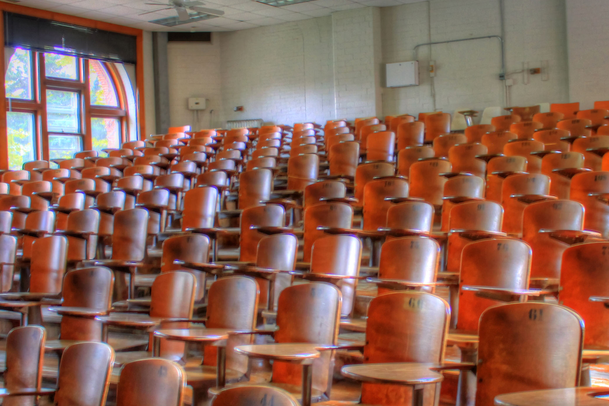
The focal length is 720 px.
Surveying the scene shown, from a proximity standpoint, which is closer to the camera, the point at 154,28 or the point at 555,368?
the point at 555,368

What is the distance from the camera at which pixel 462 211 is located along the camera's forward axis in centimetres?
417

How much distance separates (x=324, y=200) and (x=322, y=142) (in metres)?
4.47

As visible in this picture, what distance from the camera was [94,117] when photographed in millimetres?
12706

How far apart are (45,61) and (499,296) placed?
10604 millimetres

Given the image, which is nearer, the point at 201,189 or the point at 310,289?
the point at 310,289

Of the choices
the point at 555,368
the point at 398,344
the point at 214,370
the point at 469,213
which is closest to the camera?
the point at 555,368

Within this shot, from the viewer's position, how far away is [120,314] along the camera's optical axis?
176 inches

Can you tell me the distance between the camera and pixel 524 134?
7.40 metres

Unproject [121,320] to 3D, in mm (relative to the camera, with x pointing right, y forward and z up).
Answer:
(-880, 3551, -567)

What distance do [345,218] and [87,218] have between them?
2.10 metres

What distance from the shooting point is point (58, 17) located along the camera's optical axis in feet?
38.4

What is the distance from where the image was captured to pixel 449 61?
11.5m

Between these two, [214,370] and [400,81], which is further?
[400,81]

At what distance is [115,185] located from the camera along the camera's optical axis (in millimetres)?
6972

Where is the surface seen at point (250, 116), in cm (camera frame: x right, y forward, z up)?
(-99, 1360, 160)

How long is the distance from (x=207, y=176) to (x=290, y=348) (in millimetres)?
4087

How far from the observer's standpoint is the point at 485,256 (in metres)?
3.26

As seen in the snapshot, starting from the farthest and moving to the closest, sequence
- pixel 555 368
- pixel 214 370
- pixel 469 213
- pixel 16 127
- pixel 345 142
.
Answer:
pixel 16 127 > pixel 345 142 > pixel 469 213 > pixel 214 370 > pixel 555 368

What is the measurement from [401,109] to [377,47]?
1.08 metres

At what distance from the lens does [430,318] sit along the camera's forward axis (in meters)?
2.68

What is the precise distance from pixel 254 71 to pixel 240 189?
24.9ft

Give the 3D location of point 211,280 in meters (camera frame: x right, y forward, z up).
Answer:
(-0.65, 5.11, -0.54)
